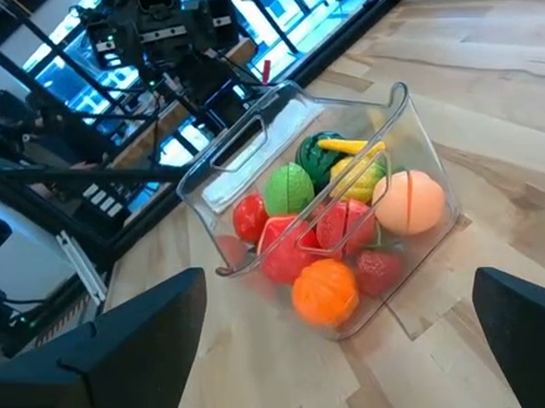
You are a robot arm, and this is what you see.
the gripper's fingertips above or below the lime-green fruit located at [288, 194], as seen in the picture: below
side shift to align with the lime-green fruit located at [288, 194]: left 3.4 centimeters
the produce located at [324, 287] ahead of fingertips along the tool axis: 14.7 centimeters
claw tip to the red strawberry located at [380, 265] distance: 18.1 centimeters
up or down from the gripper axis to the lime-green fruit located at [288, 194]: down
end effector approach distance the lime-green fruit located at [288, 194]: 25.9 centimeters
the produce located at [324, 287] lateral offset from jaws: left 0.3 centimeters
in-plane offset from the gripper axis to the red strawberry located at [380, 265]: right 3.6 centimeters / down 7.7 centimeters
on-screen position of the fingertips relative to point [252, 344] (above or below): above
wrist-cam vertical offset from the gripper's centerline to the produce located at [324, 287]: down 8.7 centimeters
